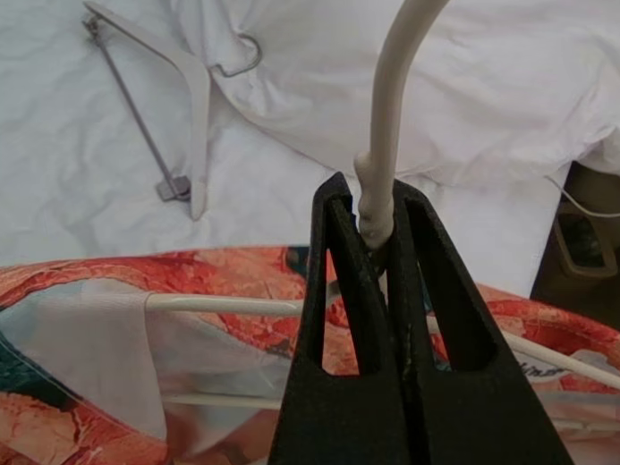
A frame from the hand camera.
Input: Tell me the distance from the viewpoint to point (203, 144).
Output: approximately 93.0 cm
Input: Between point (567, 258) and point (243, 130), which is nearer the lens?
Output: point (243, 130)
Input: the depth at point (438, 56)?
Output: approximately 88.9 cm
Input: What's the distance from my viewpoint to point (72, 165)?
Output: approximately 88.1 cm
